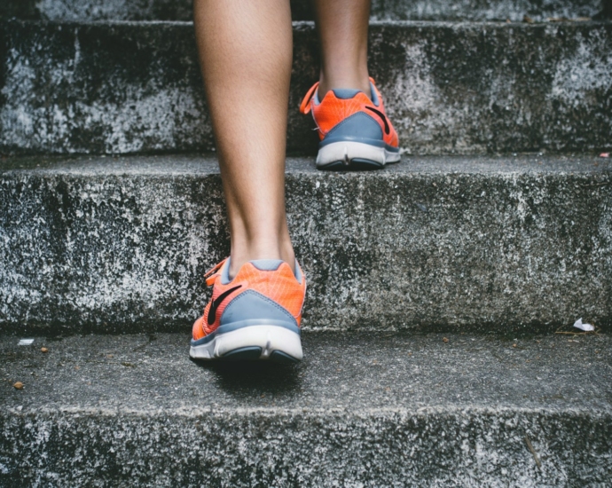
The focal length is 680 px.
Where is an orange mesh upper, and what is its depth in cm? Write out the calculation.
Pixel: (258, 283)
Opposite edges: (193, 324), (305, 279)
Size in pixels = √((305 - 193)² + (324 - 279)²) = 121 px
Real size ≈ 11.9 cm
Depth = focal length × real size / size in pixels = 680 × 11.9 / 121 = 66.9 cm
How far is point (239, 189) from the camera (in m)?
0.693
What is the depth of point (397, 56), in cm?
96.6
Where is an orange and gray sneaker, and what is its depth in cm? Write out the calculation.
Pixel: (252, 313)
Opposite edges: (191, 356), (303, 277)
Size in pixels = √((303 - 191)² + (356 - 277)²) = 137 px
Real size ≈ 13.4 cm
Depth = focal length × real size / size in pixels = 680 × 13.4 / 137 = 66.5 cm
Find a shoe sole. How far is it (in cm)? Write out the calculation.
Pixel: (252, 345)
Opposite edges: (190, 349), (301, 342)
Size in pixels = √((301 - 190)² + (349 - 342)²) = 111 px
Real size ≈ 10.6 cm
Depth = focal length × real size / size in pixels = 680 × 10.6 / 111 = 64.9 cm
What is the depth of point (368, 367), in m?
0.712
